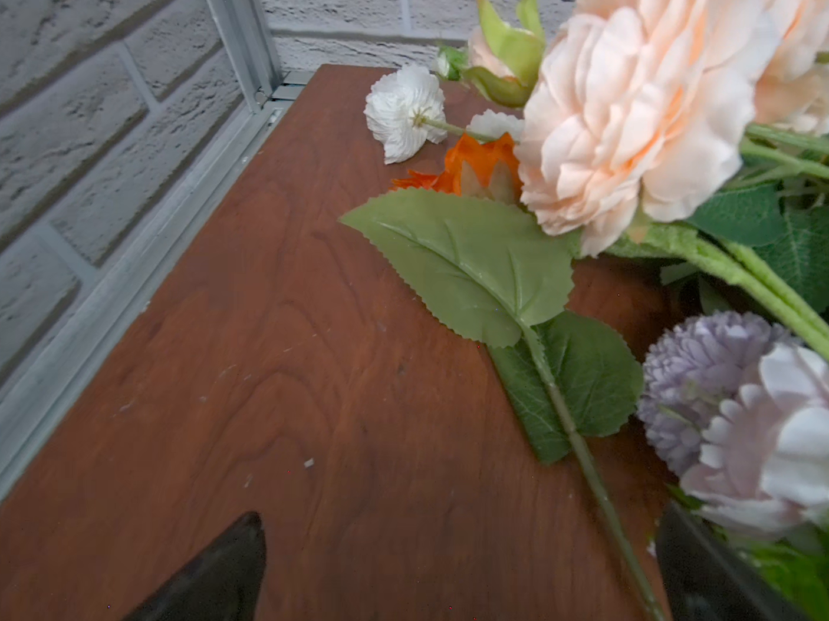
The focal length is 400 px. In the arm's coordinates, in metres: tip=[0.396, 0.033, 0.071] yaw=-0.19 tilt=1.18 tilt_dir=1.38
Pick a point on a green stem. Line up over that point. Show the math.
Green stem: pixel (651, 606)
Spot straight below the gripper: (461, 578)
Offset right in the picture ≈ 0.065 m
Offset up in the picture ≈ -0.009 m
Picture right, in the arm's axes = (cos(yaw), sin(yaw)) = (cos(-0.19), sin(-0.19)) = (0.982, -0.189)
Picture up, in the arm's axes = (-sin(yaw), cos(yaw)) = (0.189, 0.982)
Move = offset right × picture right + offset up × picture up = 0.065 × (0.982, -0.189) + (-0.009) × (0.189, 0.982) = (0.062, -0.021) m
New position = tip + move = (0.396, 0.033) + (0.062, -0.021) = (0.458, 0.012) m
Length of the move = √(0.062² + (-0.021)²) = 0.065 m
Lined up before moving (within 0.02 m)? 0.065 ≥ 0.02, so no
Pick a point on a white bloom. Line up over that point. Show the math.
White bloom: pixel (404, 101)
Spot straight below the gripper: (461, 578)
Offset right in the picture ≈ -0.036 m
Offset up in the picture ≈ 0.253 m
Picture right, in the arm's axes = (cos(yaw), sin(yaw)) = (cos(-0.19), sin(-0.19)) = (0.982, -0.189)
Picture up, in the arm's axes = (-sin(yaw), cos(yaw)) = (0.189, 0.982)
Move = offset right × picture right + offset up × picture up = -0.036 × (0.982, -0.189) + 0.253 × (0.189, 0.982) = (0.012, 0.255) m
New position = tip + move = (0.396, 0.033) + (0.012, 0.255) = (0.408, 0.288) m
Length of the move = √(0.012² + 0.255²) = 0.255 m
Lined up before moving (within 0.02 m)? 0.255 ≥ 0.02, so no
